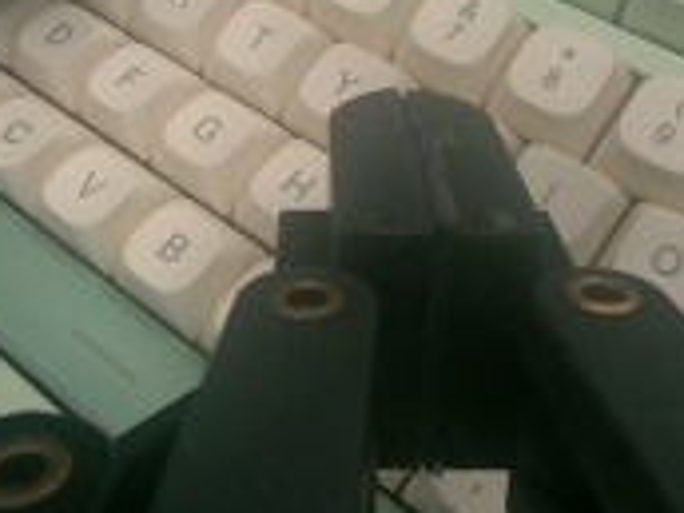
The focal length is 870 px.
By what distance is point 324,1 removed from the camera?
147 millimetres

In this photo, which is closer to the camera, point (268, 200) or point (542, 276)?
point (542, 276)

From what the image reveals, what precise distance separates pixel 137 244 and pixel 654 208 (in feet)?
0.25

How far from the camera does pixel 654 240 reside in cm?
12.2

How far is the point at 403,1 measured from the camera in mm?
143

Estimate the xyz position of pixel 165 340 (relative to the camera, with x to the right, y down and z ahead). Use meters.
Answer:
(-0.026, 0.012, 0.129)

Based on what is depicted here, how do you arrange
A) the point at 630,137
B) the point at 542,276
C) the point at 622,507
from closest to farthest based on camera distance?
1. the point at 622,507
2. the point at 542,276
3. the point at 630,137

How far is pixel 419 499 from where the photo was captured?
114mm

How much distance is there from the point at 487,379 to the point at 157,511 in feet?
0.13

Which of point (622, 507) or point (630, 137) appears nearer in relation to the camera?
point (622, 507)

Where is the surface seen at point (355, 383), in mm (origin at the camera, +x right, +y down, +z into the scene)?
(1, 9, 64)

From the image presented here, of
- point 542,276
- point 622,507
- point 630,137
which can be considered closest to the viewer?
point 622,507

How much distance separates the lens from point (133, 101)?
0.474 feet

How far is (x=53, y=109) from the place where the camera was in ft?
0.49

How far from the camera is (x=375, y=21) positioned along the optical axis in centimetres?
14.3

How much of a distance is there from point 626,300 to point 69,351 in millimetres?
84

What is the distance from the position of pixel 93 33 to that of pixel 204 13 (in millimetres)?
21

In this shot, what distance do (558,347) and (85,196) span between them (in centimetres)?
9.2

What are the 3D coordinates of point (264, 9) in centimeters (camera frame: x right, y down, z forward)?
(-1.4, -4.3, 14.9)

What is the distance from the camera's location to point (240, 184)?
0.450ft

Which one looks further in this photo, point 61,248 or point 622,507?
point 61,248

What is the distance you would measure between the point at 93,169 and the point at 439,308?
0.08 m

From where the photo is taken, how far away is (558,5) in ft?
0.47
